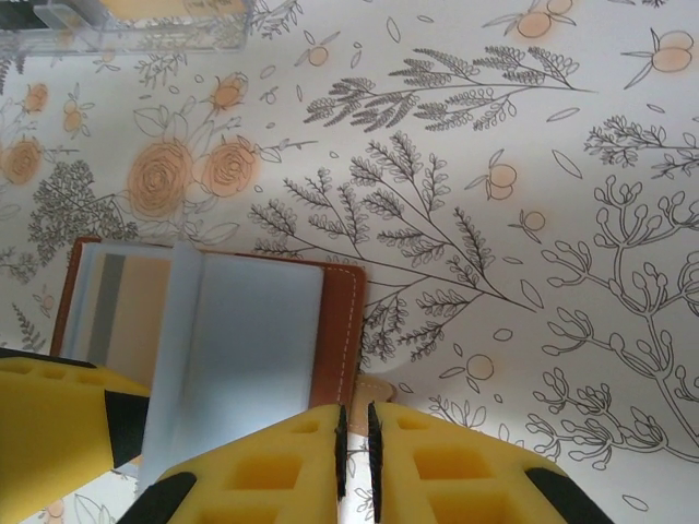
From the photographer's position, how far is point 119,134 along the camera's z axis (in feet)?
0.738

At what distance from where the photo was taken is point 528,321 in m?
0.146

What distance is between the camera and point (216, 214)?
196 millimetres

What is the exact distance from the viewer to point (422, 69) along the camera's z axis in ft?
0.567

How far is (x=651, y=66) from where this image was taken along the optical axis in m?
0.145

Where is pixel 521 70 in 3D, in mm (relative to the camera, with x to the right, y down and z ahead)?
(64, -72, 159)

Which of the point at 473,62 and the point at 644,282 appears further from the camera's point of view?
the point at 473,62

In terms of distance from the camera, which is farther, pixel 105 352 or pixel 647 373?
pixel 105 352

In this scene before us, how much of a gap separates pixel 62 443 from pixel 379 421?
0.121 m

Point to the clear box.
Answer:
(143, 26)

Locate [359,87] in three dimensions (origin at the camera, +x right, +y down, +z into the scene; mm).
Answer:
(3, -74, 181)

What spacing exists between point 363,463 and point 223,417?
0.057m

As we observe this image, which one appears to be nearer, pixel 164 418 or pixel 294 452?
pixel 294 452

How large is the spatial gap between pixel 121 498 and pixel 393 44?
0.233 m

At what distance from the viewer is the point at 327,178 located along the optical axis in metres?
0.180

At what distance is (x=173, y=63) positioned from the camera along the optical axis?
22.0 cm

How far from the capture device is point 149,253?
0.191m

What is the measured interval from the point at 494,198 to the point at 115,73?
215 millimetres
